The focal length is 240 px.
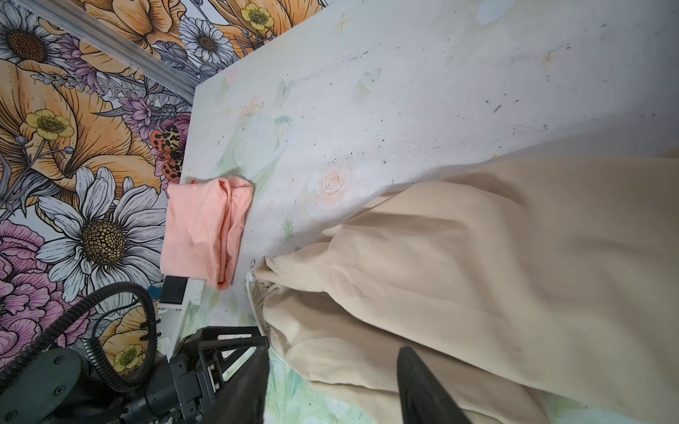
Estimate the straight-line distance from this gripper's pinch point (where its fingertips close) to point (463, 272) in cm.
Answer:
15.4

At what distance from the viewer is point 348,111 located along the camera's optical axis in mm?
378

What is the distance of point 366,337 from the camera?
0.237 m

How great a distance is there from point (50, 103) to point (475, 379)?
86.5cm

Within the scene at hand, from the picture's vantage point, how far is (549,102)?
0.239m

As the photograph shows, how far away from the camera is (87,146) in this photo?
1.826ft

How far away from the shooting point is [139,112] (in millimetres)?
637

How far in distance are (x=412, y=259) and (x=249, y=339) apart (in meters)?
0.220

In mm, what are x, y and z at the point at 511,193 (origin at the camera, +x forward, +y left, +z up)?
(225, -169, 27)

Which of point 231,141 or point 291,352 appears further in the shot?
point 231,141

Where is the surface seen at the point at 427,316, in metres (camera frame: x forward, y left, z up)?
(0.205, -0.081, -0.075)

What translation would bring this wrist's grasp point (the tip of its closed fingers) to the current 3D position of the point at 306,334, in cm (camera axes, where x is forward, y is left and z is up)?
(15.8, 2.7, -6.0)

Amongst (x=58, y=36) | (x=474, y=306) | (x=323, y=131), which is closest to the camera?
(x=474, y=306)

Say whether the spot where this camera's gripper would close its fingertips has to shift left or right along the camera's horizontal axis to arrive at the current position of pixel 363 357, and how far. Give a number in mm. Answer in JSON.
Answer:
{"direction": "right", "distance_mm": 29}

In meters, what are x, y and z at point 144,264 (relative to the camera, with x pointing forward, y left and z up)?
(0.650, 0.516, -0.102)

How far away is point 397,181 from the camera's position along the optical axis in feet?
1.035

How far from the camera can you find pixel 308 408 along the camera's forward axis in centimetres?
34.1

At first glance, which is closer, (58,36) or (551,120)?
(551,120)

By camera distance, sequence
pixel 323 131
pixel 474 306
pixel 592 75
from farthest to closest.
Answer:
1. pixel 323 131
2. pixel 592 75
3. pixel 474 306

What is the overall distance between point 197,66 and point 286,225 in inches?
22.05

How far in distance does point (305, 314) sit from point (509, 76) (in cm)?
33.7

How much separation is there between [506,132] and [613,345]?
0.195 meters

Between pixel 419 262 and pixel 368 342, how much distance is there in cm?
8.9

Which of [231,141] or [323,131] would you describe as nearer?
[323,131]

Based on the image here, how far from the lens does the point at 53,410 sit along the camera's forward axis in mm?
185

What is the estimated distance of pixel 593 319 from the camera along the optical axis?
6.08 inches

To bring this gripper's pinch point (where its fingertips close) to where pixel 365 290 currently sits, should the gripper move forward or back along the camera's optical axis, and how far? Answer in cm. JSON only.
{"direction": "forward", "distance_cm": 14.0}
